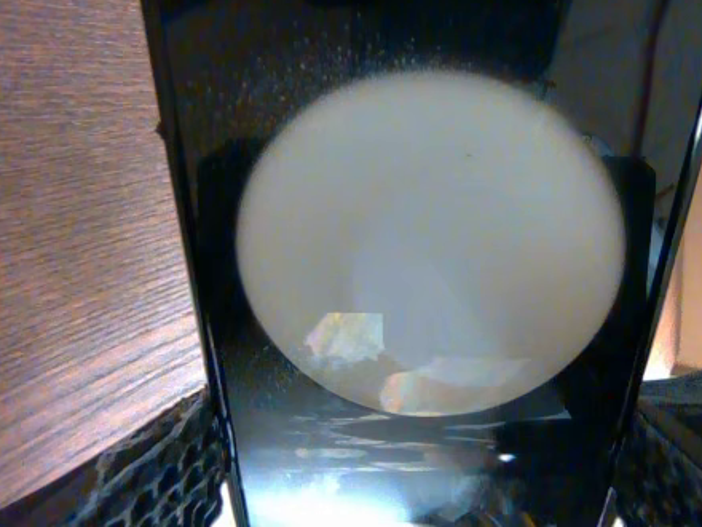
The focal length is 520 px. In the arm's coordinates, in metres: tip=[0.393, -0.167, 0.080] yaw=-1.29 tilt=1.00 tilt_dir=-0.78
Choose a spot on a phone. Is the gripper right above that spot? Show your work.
Phone: at (437, 109)
Where the gripper would land: (424, 424)
Offset right in the image ≈ -0.020 m, ignoring height (the point only appears right of the landing spot because of the viewpoint)
Offset up in the image ≈ 0.052 m
Image right, in the arm's axes = (cos(yaw), sin(yaw)) = (cos(-1.29), sin(-1.29)) = (0.277, -0.961)
Image up, in the arm's axes = (-sin(yaw), cos(yaw)) = (0.961, 0.277)
Move = offset right · image right + offset up · image up = -0.020 · (0.277, -0.961) + 0.052 · (0.961, 0.277) = (0.044, 0.034) m
Goal = tip + move = (0.393, -0.167) + (0.044, 0.034) = (0.437, -0.133) m
Distance to move = √(0.044² + 0.034²) = 0.056 m
Lined up (within 0.02 m)? 0.056 ≥ 0.02, so no
